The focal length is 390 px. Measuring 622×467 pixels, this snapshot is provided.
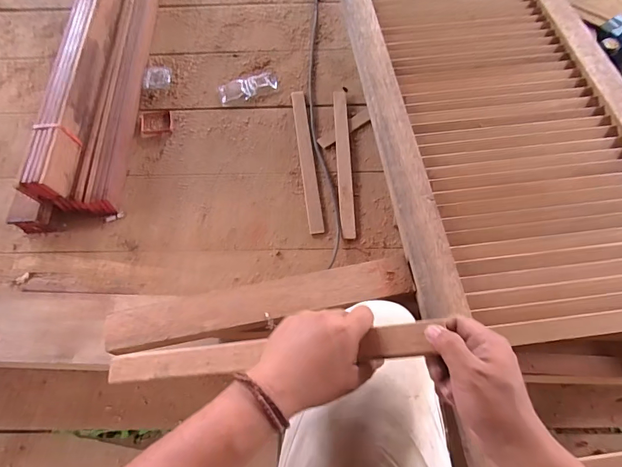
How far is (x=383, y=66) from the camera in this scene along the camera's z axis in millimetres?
780

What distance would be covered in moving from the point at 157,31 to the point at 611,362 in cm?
126.8

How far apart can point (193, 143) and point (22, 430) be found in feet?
2.115

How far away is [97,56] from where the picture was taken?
3.018ft

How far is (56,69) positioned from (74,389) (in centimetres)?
67.8

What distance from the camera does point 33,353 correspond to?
2.104ft

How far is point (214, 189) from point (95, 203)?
0.798ft

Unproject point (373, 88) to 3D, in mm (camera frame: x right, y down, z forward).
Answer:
(122, -282, 751)

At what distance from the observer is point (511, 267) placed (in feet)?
1.932

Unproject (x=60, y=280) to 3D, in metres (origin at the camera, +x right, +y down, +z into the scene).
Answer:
(-0.509, 0.096, 0.782)

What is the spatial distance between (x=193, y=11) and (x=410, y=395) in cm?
116.6

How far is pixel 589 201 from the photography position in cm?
63.9

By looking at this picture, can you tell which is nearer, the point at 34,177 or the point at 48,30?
the point at 34,177

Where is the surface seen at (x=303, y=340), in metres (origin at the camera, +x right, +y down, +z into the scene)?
(-0.007, 0.100, 0.359)

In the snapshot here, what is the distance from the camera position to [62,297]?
68.4cm

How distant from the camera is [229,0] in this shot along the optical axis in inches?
44.47

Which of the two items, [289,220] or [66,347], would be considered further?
[289,220]

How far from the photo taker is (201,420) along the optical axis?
322mm

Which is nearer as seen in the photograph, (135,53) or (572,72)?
(572,72)

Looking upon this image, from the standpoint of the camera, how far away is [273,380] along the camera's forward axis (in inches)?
13.25

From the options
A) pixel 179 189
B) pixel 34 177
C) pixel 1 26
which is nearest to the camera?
pixel 34 177

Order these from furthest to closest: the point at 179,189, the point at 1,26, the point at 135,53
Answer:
1. the point at 1,26
2. the point at 135,53
3. the point at 179,189

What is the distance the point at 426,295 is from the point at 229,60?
821mm
